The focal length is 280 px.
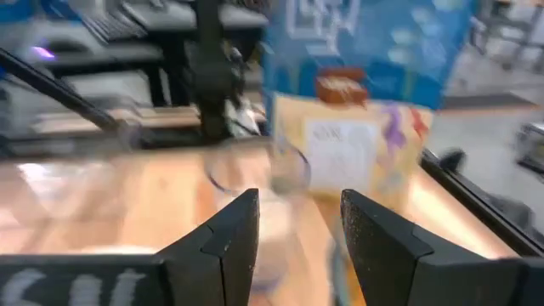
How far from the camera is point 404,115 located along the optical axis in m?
0.34

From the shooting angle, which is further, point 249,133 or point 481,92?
point 481,92

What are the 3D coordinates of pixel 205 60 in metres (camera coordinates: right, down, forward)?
(-0.116, -0.152, 0.442)

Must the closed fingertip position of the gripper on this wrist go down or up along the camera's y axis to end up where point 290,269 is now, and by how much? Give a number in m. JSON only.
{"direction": "down", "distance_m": 0.118}

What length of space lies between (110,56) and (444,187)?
91.1 cm

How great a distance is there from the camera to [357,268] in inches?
3.60

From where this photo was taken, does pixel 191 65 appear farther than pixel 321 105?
Yes

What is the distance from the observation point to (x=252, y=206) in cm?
8.8

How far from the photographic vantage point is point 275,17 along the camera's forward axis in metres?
0.30

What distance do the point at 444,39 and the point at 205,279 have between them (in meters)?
0.34

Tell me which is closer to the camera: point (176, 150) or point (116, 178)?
point (116, 178)

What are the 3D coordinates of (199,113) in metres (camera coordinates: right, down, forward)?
(-0.146, -0.078, 0.515)

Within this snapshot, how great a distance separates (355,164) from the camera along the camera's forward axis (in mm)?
380

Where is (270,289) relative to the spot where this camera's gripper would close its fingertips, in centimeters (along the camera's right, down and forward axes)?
(-1.8, 12.4, 18.3)

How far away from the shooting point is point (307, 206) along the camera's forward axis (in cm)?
42.3

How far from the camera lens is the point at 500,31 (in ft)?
15.65

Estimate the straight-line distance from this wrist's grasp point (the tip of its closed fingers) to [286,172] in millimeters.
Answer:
297

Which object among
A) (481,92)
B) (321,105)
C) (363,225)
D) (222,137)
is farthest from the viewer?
(481,92)

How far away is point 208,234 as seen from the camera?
6.9 cm

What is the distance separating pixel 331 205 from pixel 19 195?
18.54 inches

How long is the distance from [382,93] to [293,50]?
11.8cm

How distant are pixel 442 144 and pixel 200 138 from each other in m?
2.63

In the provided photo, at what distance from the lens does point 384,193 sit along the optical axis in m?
0.40

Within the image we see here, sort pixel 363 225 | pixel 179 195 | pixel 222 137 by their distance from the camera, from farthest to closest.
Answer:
pixel 222 137 > pixel 179 195 > pixel 363 225

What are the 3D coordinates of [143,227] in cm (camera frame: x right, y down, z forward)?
(-18.4, 9.9, 37.6)

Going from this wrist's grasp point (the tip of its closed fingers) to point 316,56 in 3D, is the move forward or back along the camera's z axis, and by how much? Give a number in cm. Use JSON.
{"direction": "forward", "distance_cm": 21.0}

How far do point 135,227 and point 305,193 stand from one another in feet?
0.80
